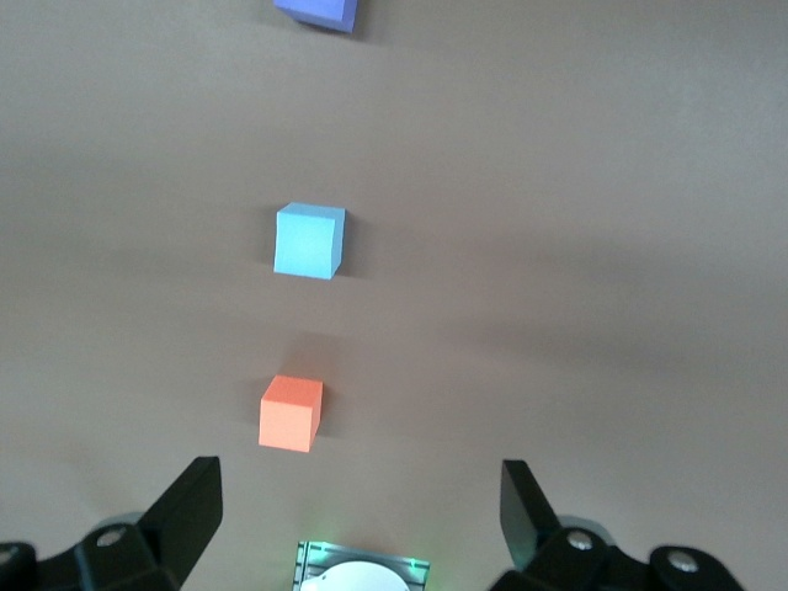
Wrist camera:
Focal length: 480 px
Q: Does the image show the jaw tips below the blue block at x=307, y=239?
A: Yes
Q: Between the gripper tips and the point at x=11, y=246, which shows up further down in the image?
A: The gripper tips
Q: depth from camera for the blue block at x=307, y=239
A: 46.9 centimetres
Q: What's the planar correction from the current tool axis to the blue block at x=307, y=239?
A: 7.5 centimetres left, then 8.1 centimetres up
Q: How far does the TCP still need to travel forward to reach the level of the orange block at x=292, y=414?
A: 37.2 centimetres
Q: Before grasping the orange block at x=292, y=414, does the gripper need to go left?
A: Yes
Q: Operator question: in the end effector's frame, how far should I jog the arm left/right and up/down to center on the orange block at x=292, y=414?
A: 10.6 centimetres left, then 11.8 centimetres down
